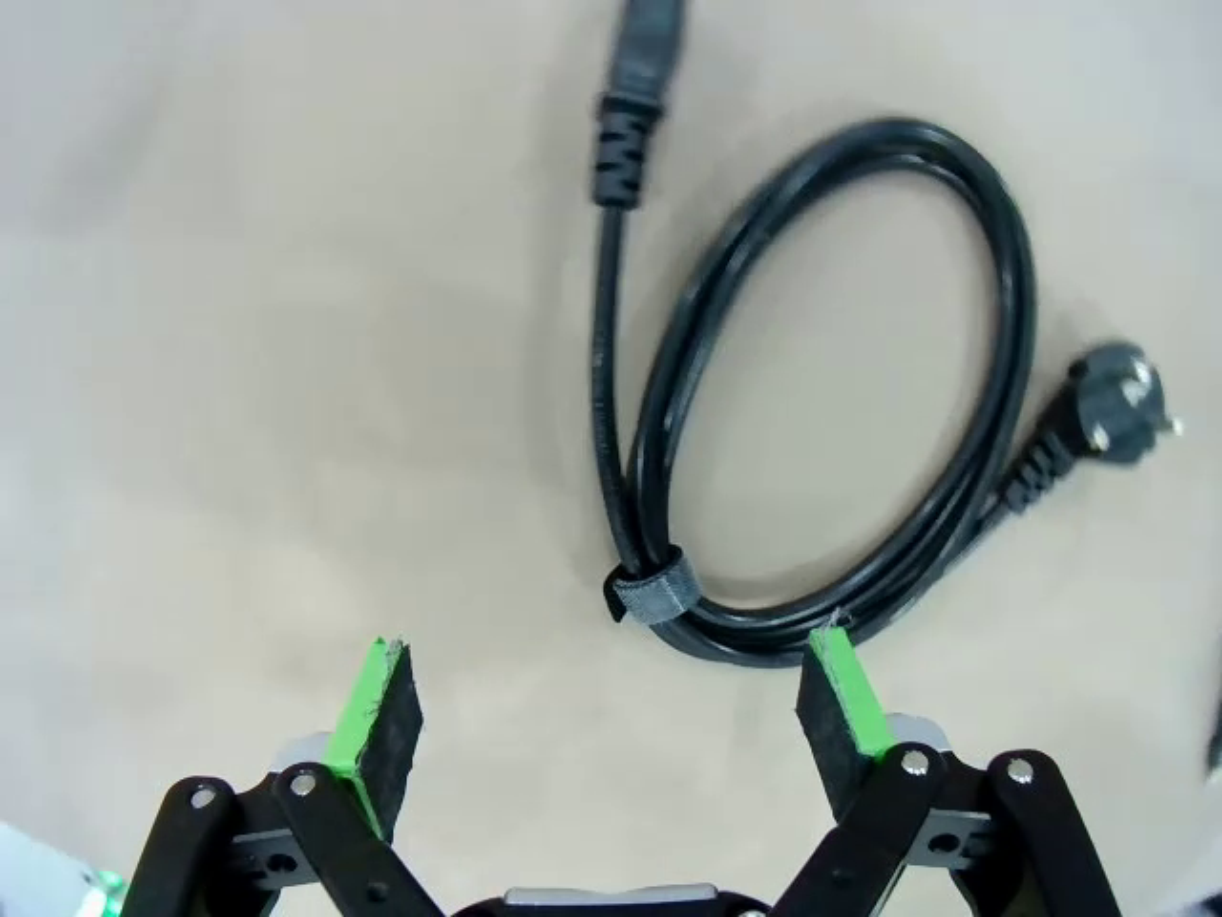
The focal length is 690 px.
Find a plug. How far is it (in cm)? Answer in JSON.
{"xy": [1114, 402], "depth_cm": 15.6}
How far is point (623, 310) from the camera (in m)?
0.17
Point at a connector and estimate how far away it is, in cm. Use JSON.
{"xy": [631, 117], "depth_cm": 14.3}
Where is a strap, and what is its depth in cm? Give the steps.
Location: (646, 595)
Edges: (610, 608), (695, 573)
Apparent span = √((695 - 610)² + (608 - 573)²) = 92 px
True span ≈ 2.5 cm
Distance = focal length × true span / apparent span = 690 × 2.5 / 92 = 18.8 cm
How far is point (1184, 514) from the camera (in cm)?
20.1
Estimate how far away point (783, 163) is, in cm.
16.6
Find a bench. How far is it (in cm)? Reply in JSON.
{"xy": [231, 346], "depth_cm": 16.9}
